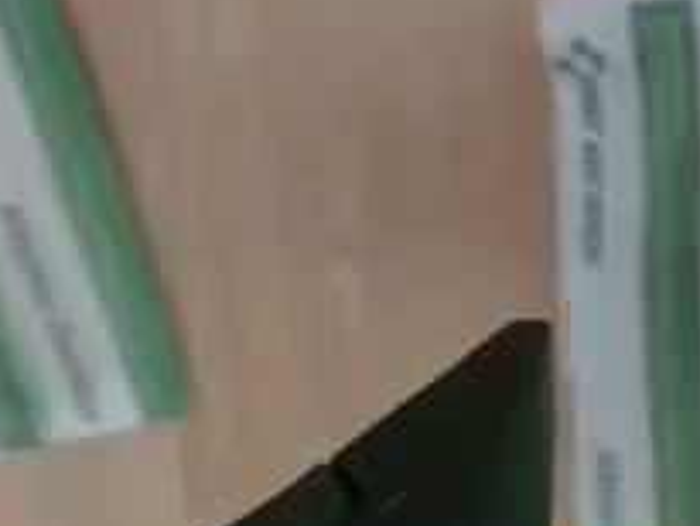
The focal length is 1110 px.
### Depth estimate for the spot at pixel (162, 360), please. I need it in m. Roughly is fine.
0.14m.

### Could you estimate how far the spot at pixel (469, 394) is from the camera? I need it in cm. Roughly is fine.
9cm.

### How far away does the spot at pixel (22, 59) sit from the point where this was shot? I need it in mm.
135mm.

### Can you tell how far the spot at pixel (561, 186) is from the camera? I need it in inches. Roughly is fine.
5in.

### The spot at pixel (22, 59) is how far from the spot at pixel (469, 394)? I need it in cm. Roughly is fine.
7cm.

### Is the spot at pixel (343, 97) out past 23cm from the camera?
No.

